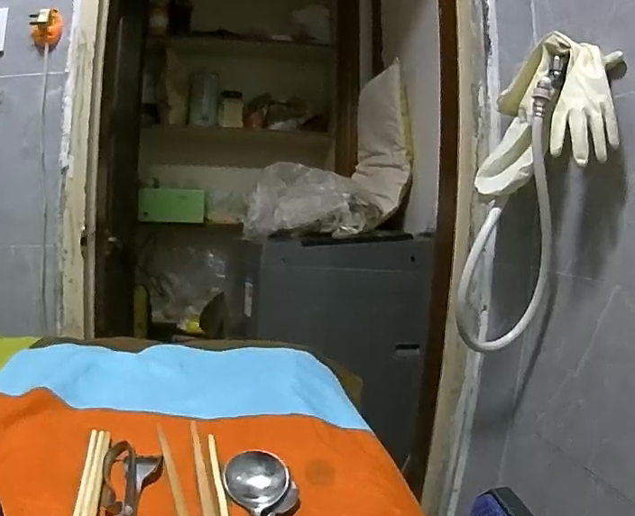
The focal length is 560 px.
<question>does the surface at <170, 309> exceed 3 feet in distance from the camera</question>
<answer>Yes</answer>
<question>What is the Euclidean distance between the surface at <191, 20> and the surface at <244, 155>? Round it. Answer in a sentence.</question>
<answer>They're about 2 feet apart.</answer>
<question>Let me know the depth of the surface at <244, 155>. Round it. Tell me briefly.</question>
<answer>7 feet, roughly.</answer>
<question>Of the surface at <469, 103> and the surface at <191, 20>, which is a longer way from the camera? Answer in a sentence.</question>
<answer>It's the surface at <191, 20>.</answer>
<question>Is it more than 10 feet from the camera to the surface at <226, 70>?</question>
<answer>No</answer>
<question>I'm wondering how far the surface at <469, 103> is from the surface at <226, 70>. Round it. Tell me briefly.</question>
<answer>Somewhere around 5 feet.</answer>
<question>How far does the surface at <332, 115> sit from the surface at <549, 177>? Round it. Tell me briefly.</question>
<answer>Estimated: 5 feet.</answer>
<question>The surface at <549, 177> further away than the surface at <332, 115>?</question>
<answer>No</answer>
